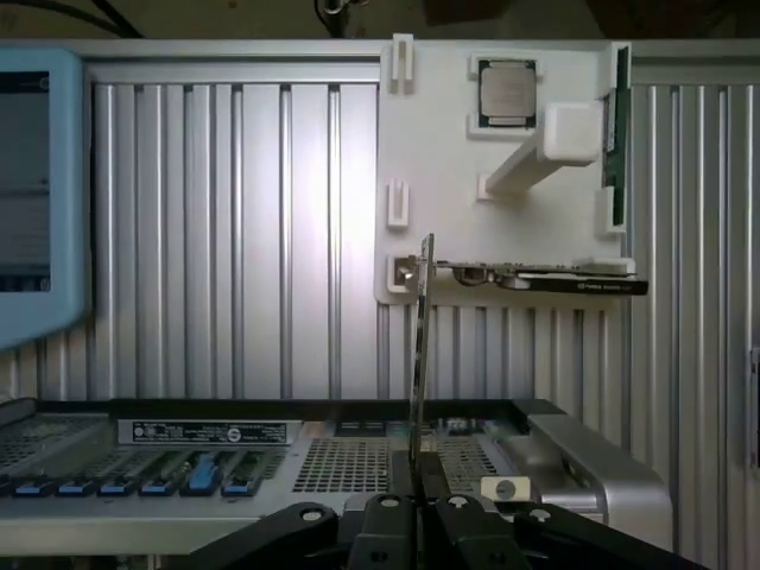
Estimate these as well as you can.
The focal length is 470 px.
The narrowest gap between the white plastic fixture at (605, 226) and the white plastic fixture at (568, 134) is 6.5 cm.
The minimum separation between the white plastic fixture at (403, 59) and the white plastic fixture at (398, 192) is 7.2 cm.
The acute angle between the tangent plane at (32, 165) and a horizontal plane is 1°.
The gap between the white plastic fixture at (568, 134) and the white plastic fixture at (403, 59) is 8.8 cm.
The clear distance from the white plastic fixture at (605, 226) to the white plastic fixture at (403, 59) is 16.4 cm.
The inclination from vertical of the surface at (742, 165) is 90°.
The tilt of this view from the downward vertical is 1°.
